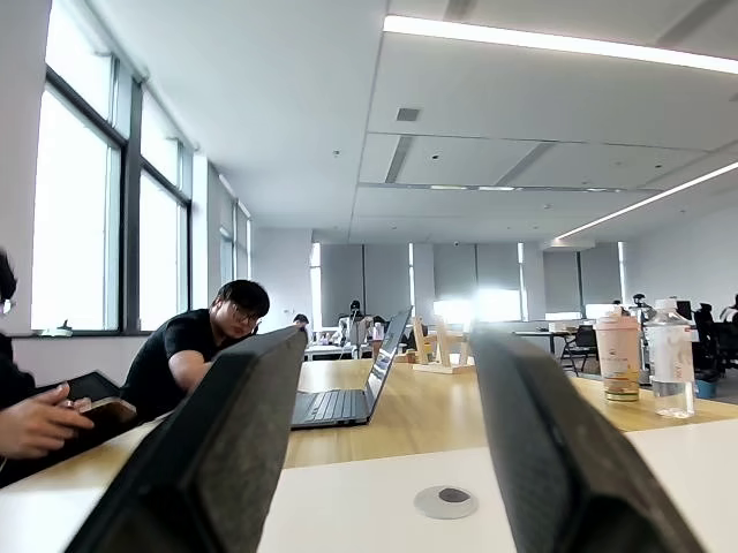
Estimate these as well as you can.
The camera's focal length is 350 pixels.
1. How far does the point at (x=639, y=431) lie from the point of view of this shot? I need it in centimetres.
around 44.0 cm
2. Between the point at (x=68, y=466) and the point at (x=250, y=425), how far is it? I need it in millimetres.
around 551 mm
